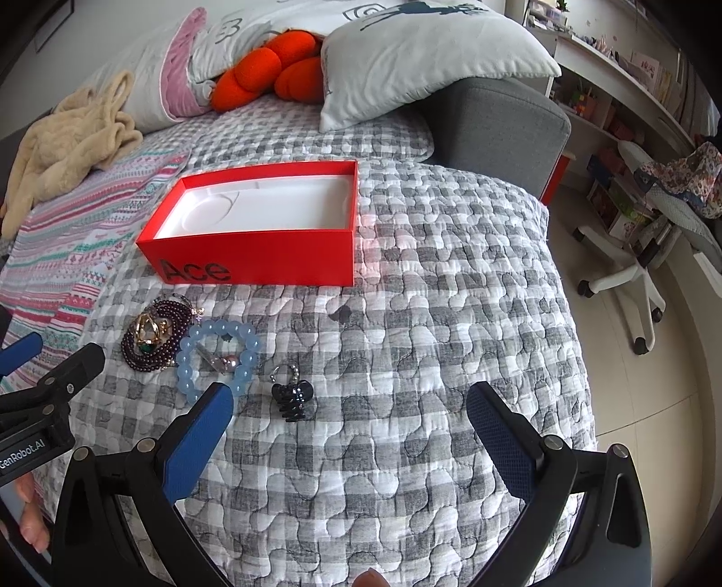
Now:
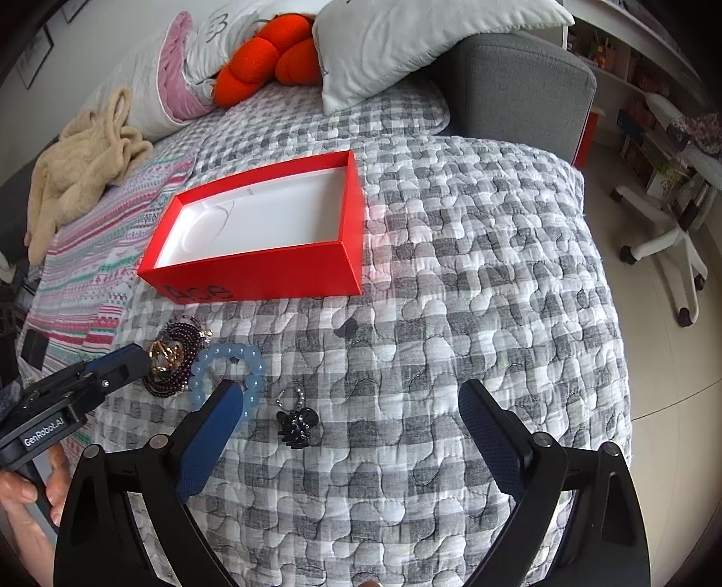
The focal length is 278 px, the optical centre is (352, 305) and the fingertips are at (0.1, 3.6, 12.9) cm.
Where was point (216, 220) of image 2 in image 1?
[218, 207]
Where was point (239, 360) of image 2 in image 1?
[232, 337]
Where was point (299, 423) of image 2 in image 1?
[298, 394]
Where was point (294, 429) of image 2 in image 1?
[294, 398]
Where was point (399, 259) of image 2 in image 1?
[387, 260]
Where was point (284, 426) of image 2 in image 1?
[282, 395]
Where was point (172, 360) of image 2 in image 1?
[159, 334]
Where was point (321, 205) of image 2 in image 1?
[326, 204]
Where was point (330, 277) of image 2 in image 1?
[330, 265]
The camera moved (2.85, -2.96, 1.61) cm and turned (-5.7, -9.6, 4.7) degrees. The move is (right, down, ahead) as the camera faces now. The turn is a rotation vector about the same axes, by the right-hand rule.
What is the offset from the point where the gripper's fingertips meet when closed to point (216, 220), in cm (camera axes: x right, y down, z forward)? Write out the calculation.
Same point in image 1: (218, 207)
Lens distortion: large, but it mostly cancels out here
Corrected for the turn = (218, 207) rotated by (5.7, 9.6, -4.7) degrees = (259, 192)
Parallax in x = 259 - 216 = 43 px
Pixels from centre = 259 - 352 = -93 px
Depth = (focal length * move right - pixels from centre * move ahead) / parallax = (278 * 2.85 - (-93) * 1.61) / 43 = (792.3 - (-149.73)) / 43 = 942.03 / 43 = 21.9 cm
Right of the camera ~ -12.2 cm
Down from the camera ~ -7.6 cm
Offset = (right, down, depth) - fingertips = (-12.2, -7.6, 21.9) - (0.1, 3.6, 12.9) = (-12.3, -11.2, 9.0) cm
Is that point where the fingertips would close? no
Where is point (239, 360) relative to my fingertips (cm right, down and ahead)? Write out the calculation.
Same point in image 1: (232, 337)
Lens distortion: small
Corrected for the turn = (232, 337) rotated by (5.7, 9.6, -4.7) degrees = (286, 315)
Parallax in x = 286 - 239 = 47 px
Pixels from centre = 286 - 352 = -66 px
Depth = (focal length * move right - pixels from centre * move ahead) / parallax = (278 * 2.85 - (-66) * 1.61) / 47 = (792.3 - (-106.26)) / 47 = 898.56 / 47 = 19.1 cm
Right of the camera ~ -8.4 cm
Down from the camera ~ 4.1 cm
Offset = (right, down, depth) - fingertips = (-8.4, 4.1, 19.1) - (0.1, 3.6, 12.9) = (-8.5, 0.5, 6.2) cm
Is that point where the fingertips would close? no
